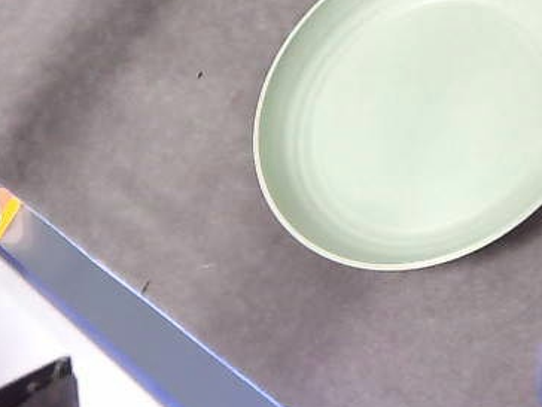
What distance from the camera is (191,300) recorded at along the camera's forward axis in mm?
428

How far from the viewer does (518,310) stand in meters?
0.320

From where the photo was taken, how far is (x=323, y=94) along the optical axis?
426 millimetres

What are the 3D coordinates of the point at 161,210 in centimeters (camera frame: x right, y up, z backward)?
(-7.5, -0.5, -46.8)

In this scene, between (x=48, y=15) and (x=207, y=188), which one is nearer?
(x=207, y=188)

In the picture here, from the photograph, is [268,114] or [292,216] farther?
[268,114]

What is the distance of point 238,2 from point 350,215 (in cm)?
20.5

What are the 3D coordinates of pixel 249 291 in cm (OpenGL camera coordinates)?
(-1.3, -5.4, -40.8)

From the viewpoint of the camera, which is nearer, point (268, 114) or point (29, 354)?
point (268, 114)

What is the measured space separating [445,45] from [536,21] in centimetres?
5.4

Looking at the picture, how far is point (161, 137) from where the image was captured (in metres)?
0.494

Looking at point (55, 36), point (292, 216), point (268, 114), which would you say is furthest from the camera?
point (55, 36)

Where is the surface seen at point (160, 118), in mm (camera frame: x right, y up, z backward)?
(-81, 62, -502)

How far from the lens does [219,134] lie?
46.7 centimetres

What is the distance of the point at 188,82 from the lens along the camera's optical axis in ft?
1.641

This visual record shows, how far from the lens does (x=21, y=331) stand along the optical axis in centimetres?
49.5

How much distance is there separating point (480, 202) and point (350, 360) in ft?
0.359

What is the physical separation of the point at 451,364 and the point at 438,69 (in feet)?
0.562

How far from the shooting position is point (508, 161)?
0.349 metres

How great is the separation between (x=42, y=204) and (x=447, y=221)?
32.3cm

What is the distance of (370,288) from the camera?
367 mm

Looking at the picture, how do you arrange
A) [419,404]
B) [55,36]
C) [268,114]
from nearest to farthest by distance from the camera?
[419,404] < [268,114] < [55,36]

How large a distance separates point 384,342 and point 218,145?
0.613ft
